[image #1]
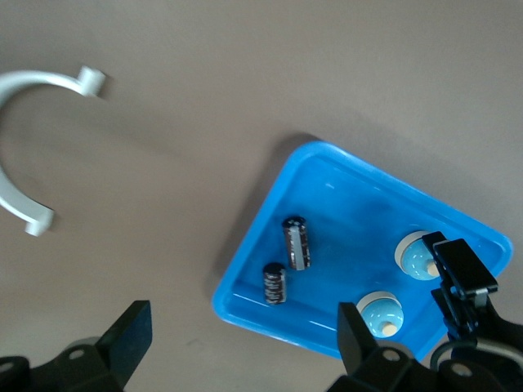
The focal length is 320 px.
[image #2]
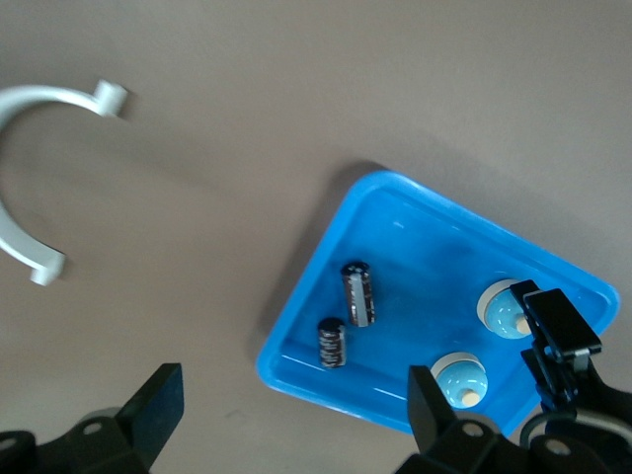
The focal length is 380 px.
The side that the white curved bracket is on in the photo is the left.
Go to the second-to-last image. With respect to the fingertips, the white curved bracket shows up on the left side of the frame.
